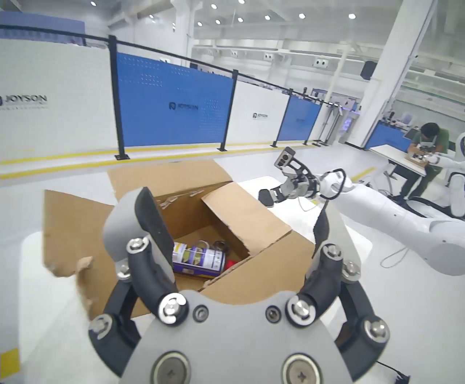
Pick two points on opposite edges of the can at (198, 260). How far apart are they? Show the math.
Actual size ≈ 6.1 cm
Edge pixels: (196, 275), (200, 248)
Apparent size = √((200 - 196)² + (275 - 248)²) = 27 px
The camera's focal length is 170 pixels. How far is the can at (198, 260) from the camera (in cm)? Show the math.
Depth = focal length · actual size / apparent size = 170 · 6.1 / 27 = 38.4 cm
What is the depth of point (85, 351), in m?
0.262
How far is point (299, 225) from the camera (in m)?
0.687
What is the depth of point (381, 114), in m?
4.907
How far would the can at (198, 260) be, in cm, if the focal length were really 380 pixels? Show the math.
Depth = focal length · actual size / apparent size = 380 · 6.1 / 27 = 85.9 cm
